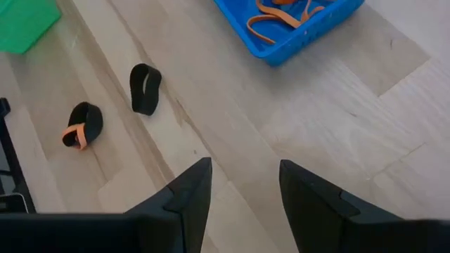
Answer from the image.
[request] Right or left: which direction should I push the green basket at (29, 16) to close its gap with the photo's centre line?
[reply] Right
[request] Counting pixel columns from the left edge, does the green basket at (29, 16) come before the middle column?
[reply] Yes
